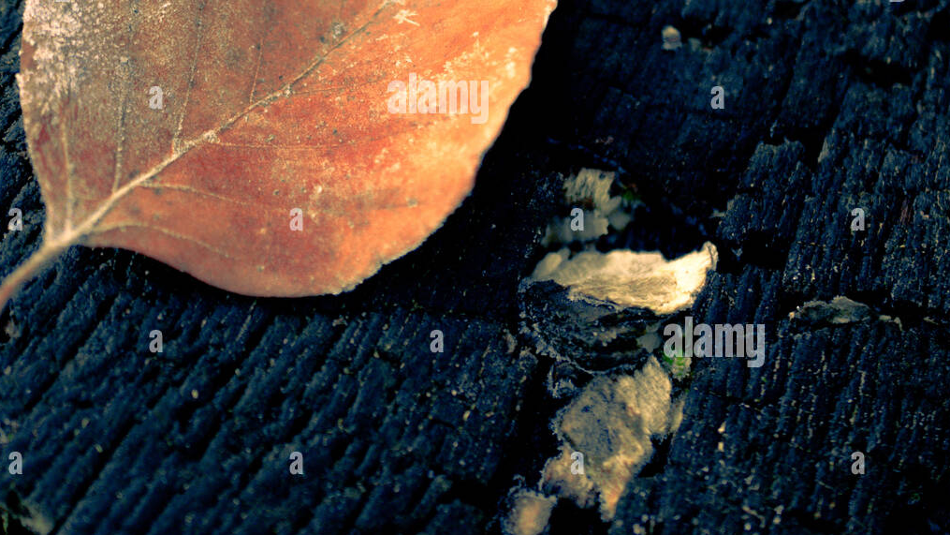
The small white bark fragment at (631,276) — how wide is it in reality?
roughly 6 millimeters
How long do you think the small white bark fragment at (631,276) is?
Estimated 17 millimeters.
